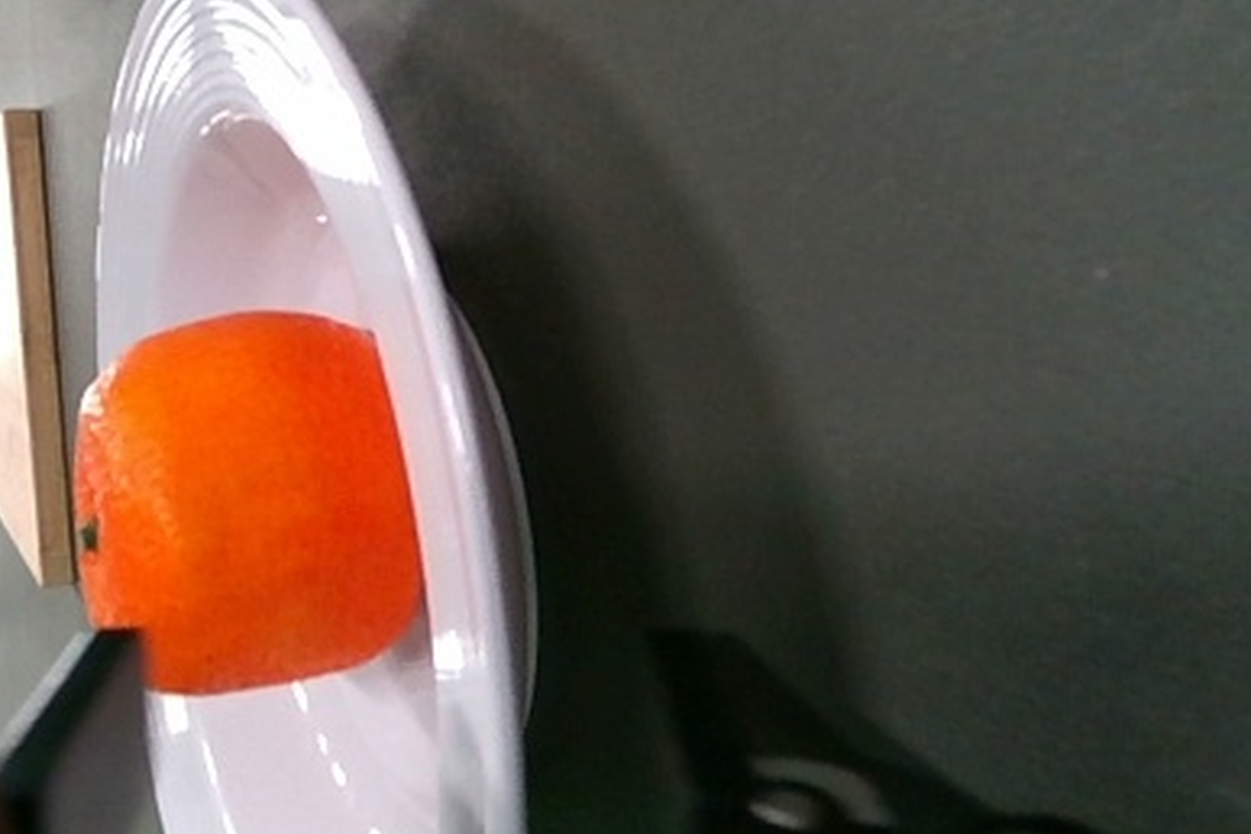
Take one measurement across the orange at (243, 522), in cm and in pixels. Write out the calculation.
Physical span ≈ 6.0 cm
Opposite edges: (218, 319), (264, 685)
Span in pixels = √((264 − 218)² + (685 − 319)²) = 369 px
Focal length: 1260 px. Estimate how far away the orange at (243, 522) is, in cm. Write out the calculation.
Depth = focal length × physical span ÷ span in pixels = 1260 × 6.0 ÷ 369 = 20.5 cm
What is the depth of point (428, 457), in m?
0.139
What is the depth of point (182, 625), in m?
0.191
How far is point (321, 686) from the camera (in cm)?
25.6
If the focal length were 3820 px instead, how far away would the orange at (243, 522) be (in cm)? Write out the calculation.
Depth = focal length × physical span ÷ span in pixels = 3820 × 6.0 ÷ 369 = 62.1 cm
